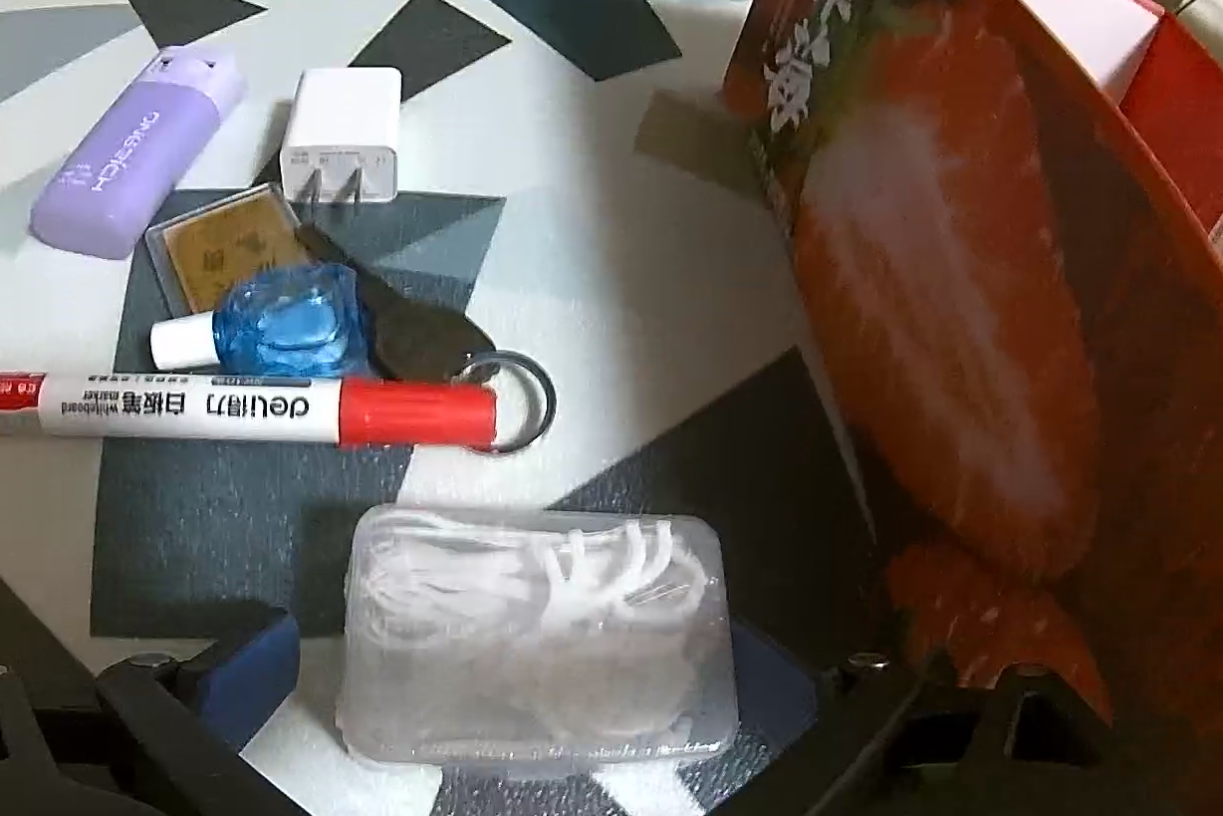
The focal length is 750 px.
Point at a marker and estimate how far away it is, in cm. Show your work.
Position in the image: (343, 412)
Opposite edges: (228, 440), (230, 377)
Span in the image = √((230 - 228)² + (440 - 377)²) = 63 px
Actual span ≈ 1.6 cm
Depth = focal length × actual span / span in the image = 750 × 1.6 / 63 = 19.0 cm
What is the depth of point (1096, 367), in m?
0.111
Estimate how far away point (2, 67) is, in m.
0.255
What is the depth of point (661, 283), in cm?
23.2
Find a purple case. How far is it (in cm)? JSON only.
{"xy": [105, 196], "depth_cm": 19.3}
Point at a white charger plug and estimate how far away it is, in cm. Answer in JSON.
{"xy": [343, 134], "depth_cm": 21.2}
